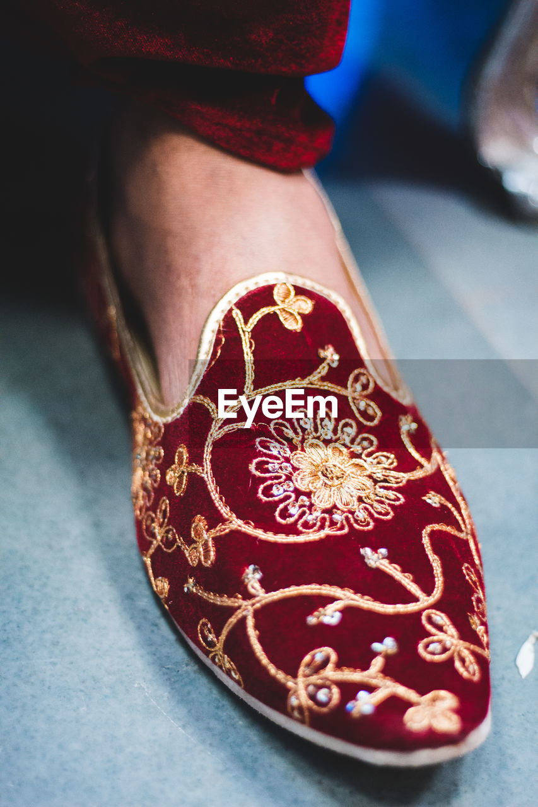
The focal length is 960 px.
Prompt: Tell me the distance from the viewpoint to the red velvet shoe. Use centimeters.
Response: The red velvet shoe sits about 28.2 centimetres away.

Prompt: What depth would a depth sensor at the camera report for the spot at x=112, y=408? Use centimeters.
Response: Roughly 39.5 centimetres from the viewpoint.

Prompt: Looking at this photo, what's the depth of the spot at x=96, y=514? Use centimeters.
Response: It's roughly 34.0 centimetres from the lens.

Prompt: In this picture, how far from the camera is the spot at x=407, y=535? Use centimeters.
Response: 28.4 centimetres or so.

